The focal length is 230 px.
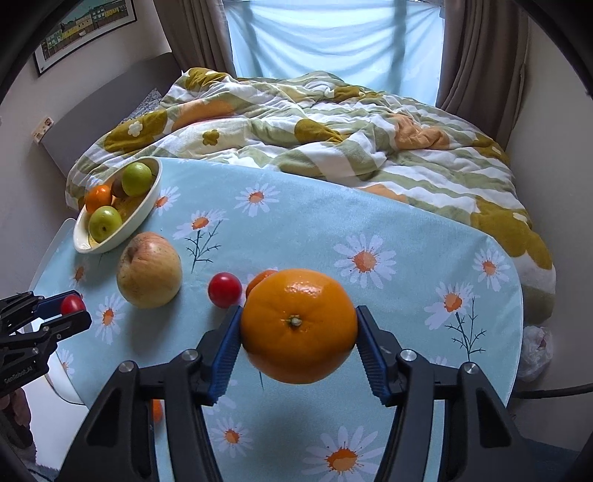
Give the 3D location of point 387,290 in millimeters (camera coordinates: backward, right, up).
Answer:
(-192, 81, -33)

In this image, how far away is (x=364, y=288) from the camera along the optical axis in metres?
0.196

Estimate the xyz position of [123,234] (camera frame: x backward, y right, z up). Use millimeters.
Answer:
(-231, -224, 25)

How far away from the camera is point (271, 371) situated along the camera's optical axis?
92mm

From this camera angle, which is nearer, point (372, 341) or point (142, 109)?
point (372, 341)

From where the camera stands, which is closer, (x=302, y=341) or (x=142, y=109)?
(x=302, y=341)

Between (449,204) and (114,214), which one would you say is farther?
(449,204)

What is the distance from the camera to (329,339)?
88 millimetres

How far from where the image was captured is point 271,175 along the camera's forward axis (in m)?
0.287

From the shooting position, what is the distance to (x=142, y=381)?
0.193 ft

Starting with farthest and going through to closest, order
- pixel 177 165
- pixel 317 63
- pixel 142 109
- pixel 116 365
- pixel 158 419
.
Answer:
pixel 317 63
pixel 142 109
pixel 177 165
pixel 116 365
pixel 158 419

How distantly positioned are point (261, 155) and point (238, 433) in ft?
2.063

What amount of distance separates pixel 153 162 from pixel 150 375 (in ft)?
1.157

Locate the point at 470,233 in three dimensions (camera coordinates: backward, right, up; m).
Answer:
(-0.213, 0.206, 0.023)

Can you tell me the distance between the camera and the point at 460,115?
0.797 m

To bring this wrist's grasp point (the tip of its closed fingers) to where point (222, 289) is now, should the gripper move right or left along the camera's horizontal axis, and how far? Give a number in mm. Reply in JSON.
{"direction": "left", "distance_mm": 63}

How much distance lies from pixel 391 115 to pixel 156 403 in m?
0.875

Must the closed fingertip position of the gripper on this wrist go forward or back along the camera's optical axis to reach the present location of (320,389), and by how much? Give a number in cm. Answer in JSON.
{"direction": "forward", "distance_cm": 2.5}

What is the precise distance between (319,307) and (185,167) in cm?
34.7

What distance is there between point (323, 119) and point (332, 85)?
1.083ft

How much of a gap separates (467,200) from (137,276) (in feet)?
1.938

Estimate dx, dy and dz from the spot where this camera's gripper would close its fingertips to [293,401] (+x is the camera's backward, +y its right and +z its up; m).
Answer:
(-0.021, -0.004, -0.079)

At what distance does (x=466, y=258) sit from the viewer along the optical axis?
0.648ft

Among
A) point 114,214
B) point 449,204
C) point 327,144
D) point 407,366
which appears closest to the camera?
point 407,366

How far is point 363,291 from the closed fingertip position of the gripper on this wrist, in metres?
0.087

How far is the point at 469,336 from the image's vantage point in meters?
0.156

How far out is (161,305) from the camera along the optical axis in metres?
0.184
